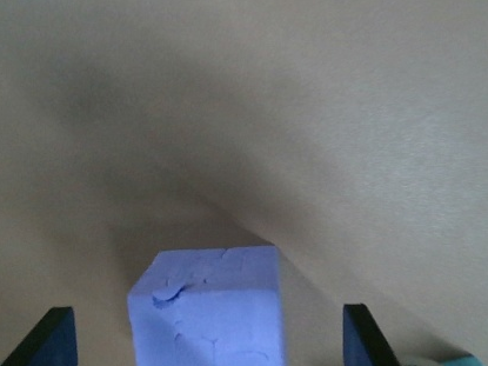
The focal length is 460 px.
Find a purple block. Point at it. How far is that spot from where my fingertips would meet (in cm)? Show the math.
Where the fingertips would meet: pixel (210, 311), depth ≈ 16.4 cm
Purple block: pixel (205, 307), depth ≈ 16.7 cm
Ahead = object depth - fingertip depth = 16.7 - 16.4 = 0.3 cm
Right of the fingertips ≈ -0.2 cm
Down from the fingertips ≈ 0.0 cm
Total distance = √(ahead² + right² + down²) = √(0.3² + (-0.2)² + 0.0²) = 0.4 cm
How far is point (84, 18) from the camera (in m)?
0.231
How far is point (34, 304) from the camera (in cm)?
24.7
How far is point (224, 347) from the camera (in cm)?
16.6
